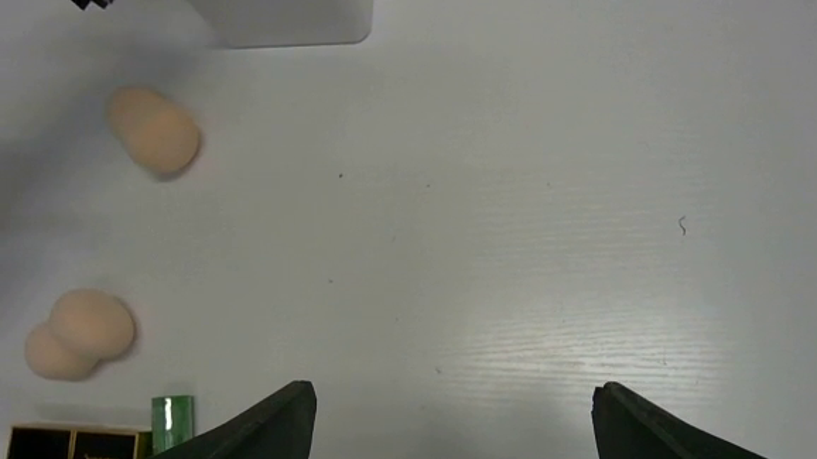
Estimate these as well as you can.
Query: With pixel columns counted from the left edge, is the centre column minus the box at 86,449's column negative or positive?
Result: Positive
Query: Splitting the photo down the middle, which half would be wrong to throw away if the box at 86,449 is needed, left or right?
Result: Left
